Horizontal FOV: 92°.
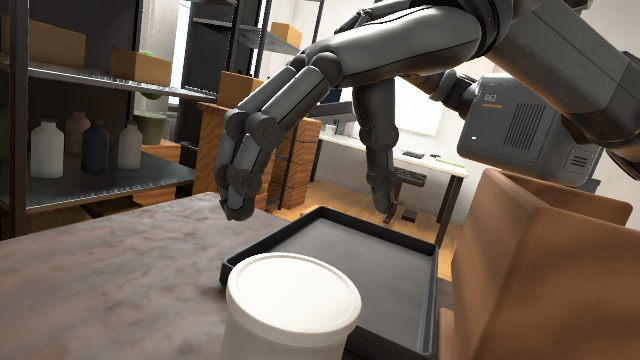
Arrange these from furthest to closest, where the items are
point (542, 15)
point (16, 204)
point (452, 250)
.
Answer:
1. point (452, 250)
2. point (16, 204)
3. point (542, 15)

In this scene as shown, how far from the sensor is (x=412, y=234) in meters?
3.050

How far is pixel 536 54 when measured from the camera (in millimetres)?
272

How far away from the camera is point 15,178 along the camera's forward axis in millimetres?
863

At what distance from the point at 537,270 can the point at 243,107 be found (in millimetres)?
179

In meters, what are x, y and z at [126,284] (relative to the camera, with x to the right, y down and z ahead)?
(-0.204, 0.110, 0.330)

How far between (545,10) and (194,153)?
252.2 centimetres

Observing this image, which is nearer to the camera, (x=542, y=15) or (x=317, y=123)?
(x=542, y=15)

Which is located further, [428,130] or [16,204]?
[428,130]

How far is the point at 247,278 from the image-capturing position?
218 millimetres

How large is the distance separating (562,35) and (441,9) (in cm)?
17.7

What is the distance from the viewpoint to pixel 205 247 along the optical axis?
17.29 inches

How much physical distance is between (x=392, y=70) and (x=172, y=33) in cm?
288.7

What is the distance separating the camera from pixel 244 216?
16.4 cm

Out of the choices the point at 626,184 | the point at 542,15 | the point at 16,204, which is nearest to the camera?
the point at 542,15

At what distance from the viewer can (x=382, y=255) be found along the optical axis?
536 millimetres

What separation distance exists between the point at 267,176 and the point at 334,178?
8.879 ft

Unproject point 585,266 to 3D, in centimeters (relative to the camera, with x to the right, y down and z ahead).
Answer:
(13.3, 4.3, 15.6)

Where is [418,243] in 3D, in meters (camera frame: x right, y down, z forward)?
(0.183, 0.118, 0.583)

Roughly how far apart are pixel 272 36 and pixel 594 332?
7.033 feet

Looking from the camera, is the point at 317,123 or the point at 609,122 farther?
the point at 317,123

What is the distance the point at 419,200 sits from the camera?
3944 mm

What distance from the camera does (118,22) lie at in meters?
1.625
